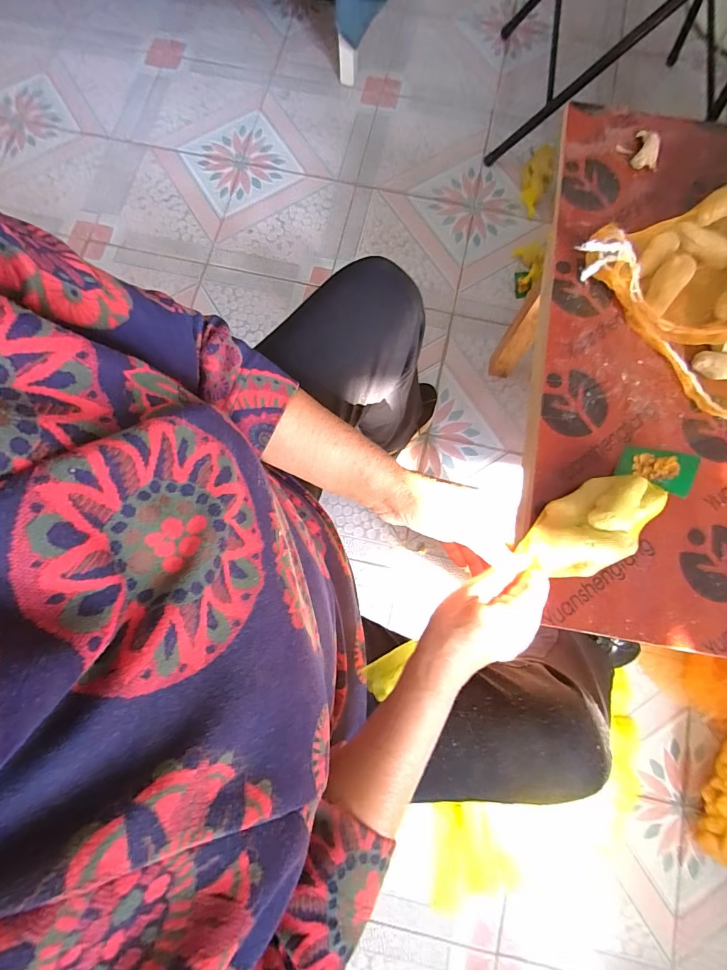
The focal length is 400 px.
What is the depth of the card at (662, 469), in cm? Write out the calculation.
Endpoints: (621, 454), (694, 478)
True size: about 7.2 cm
Apparent size = sqrt((694 - 621)^2 + (478 - 454)^2) = 77 px
Depth = focal length * true size / apparent size = 400 * 7.2 / 77 = 37.4 cm
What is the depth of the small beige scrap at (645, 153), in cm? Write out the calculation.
Endpoints: (650, 130), (641, 170)
True size: about 4.7 cm
Apparent size = sqrt((650 - 641)^2 + (170 - 130)^2) = 41 px
Depth = focal length * true size / apparent size = 400 * 4.7 / 41 = 45.9 cm
